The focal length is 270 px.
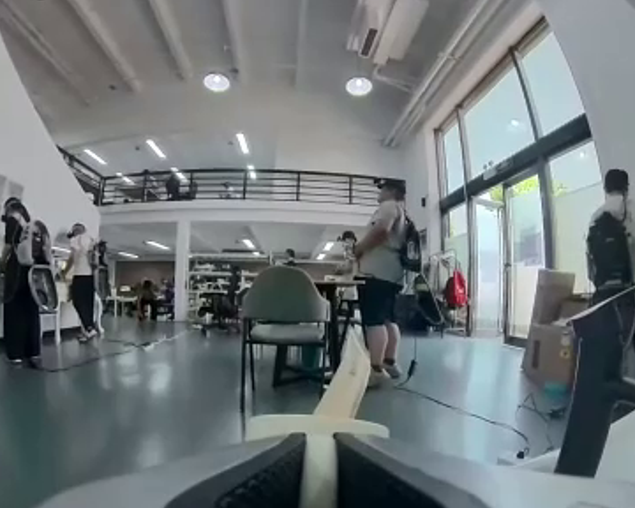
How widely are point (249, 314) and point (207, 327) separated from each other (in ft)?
11.811

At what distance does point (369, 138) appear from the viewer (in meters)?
6.843

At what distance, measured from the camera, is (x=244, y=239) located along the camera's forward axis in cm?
714.5

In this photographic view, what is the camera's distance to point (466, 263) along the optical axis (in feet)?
14.302

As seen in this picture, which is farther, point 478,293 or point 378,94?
point 378,94

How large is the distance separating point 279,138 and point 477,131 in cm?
443.6

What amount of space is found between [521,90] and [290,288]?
4553mm

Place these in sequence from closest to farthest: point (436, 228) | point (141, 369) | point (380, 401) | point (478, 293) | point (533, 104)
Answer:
point (380, 401), point (141, 369), point (533, 104), point (478, 293), point (436, 228)

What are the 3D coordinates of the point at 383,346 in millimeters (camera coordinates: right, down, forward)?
(505, 691, 1882)

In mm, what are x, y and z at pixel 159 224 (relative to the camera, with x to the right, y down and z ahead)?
(-3692, -789, 5826)

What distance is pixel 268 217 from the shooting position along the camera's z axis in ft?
19.627

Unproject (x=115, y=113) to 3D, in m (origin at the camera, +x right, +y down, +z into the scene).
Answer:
(-5.292, -3.977, 5.933)

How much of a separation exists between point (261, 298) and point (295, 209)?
4969 millimetres

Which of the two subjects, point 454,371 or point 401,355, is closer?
point 454,371

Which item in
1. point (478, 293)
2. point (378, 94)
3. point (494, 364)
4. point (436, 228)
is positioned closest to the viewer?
point (494, 364)

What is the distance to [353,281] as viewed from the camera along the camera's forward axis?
187.4 centimetres

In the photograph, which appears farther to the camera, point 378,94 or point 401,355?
point 378,94

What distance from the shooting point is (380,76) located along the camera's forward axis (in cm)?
522.1

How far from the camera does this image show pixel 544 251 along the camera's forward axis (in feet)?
9.043

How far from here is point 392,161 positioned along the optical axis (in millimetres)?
6823

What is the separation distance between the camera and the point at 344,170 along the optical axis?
6.636 m

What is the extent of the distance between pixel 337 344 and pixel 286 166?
18.211 ft

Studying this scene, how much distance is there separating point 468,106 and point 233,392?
19.451 feet
